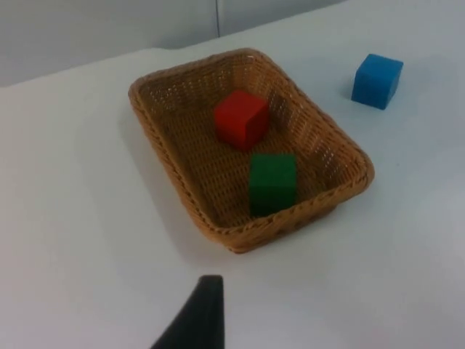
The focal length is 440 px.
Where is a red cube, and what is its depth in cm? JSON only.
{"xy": [243, 114], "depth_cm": 53.0}
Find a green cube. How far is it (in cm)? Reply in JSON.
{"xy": [273, 171], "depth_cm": 46.2}
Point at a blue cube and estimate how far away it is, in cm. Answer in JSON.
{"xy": [378, 74], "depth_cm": 59.4}
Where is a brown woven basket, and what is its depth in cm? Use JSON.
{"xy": [175, 99], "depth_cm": 60.6}
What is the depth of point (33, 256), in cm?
47.9
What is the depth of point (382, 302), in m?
0.430
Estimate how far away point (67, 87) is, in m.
0.682
